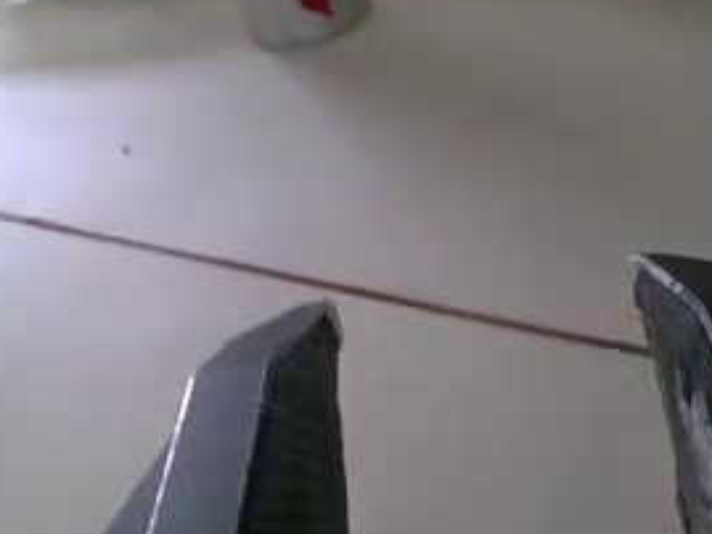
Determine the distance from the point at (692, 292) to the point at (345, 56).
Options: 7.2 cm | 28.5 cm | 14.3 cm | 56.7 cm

28.5 cm

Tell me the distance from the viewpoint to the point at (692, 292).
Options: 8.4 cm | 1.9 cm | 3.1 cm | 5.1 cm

8.4 cm

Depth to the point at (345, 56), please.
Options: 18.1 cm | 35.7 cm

35.7 cm

